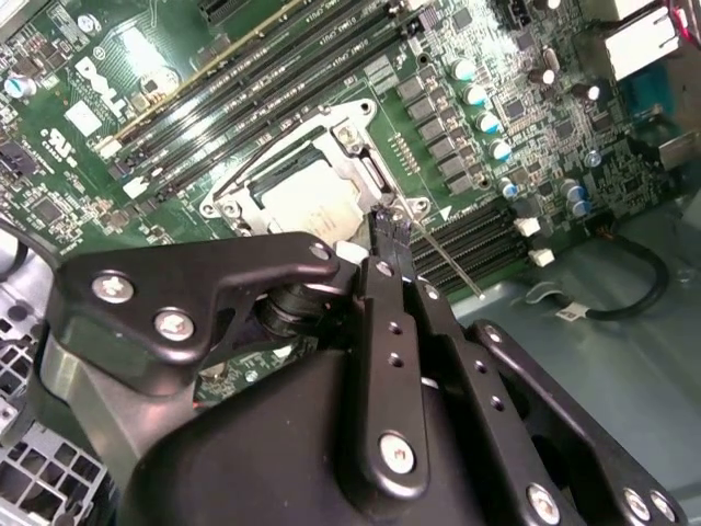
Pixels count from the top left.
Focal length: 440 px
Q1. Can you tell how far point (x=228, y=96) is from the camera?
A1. Approximately 194 millimetres.

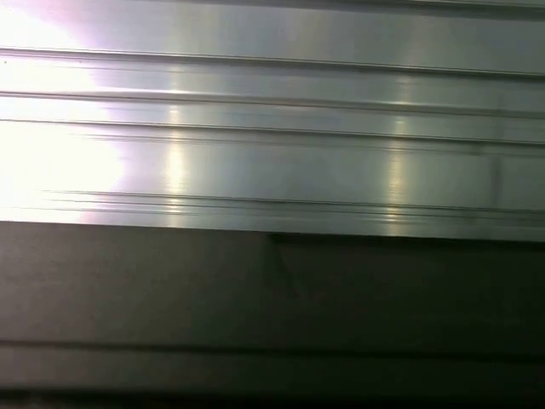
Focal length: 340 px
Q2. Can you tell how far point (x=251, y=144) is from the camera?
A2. Approximately 204 millimetres.

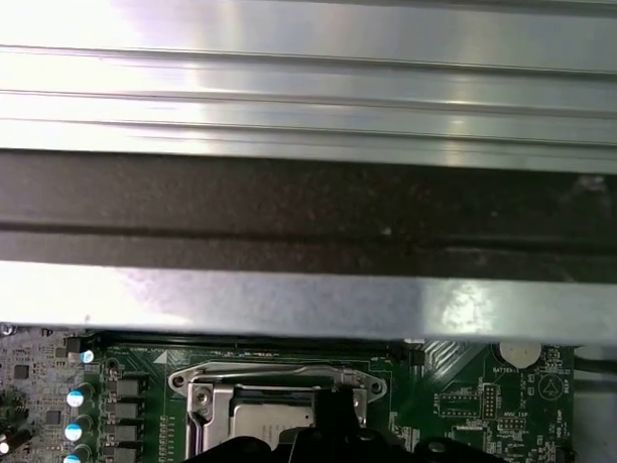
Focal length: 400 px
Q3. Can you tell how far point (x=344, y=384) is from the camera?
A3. Approximately 185 millimetres.

